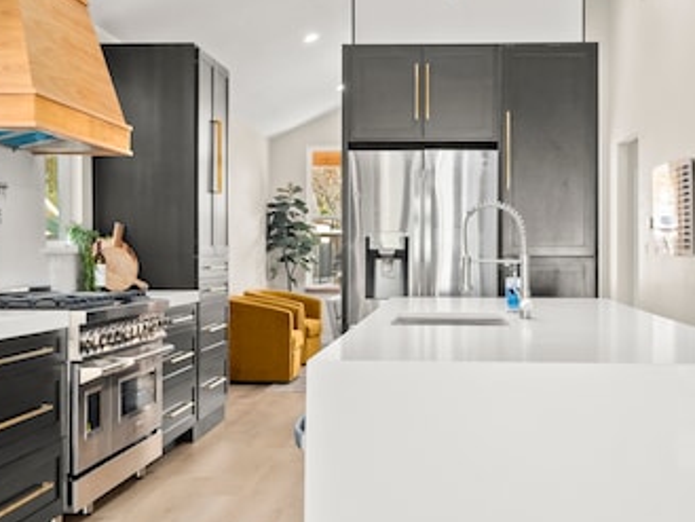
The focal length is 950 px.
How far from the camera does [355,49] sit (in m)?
5.67

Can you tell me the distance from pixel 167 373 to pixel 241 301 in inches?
119

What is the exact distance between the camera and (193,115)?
18.5ft

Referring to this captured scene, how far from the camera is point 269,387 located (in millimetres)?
7701

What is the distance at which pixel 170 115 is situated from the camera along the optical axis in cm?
567

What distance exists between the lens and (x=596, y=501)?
1.88 meters

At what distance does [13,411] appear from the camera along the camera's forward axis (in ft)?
10.7

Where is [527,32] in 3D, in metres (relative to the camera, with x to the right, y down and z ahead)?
(1.24, -1.58, 6.48)

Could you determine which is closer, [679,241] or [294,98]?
[679,241]

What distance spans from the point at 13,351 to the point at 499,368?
1.99 m

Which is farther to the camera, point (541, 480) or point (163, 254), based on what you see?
point (163, 254)

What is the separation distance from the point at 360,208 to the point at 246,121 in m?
4.92

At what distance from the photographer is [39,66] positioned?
13.6 feet

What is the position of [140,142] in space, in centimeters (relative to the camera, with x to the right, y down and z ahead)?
(-122, -70, 570)

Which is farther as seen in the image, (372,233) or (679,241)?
(679,241)

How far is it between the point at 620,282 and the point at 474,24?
3.48 meters

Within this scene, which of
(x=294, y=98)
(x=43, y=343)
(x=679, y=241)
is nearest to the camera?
(x=43, y=343)

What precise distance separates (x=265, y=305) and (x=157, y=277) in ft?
7.60

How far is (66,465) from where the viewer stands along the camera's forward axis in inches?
148

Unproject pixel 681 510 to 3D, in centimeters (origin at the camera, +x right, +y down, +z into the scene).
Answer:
(67, 50, 186)

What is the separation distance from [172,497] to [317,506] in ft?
8.25

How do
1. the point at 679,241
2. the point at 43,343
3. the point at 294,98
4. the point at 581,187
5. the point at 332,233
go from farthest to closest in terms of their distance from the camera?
the point at 332,233 > the point at 294,98 > the point at 679,241 > the point at 581,187 > the point at 43,343

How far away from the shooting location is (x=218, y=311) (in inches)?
242
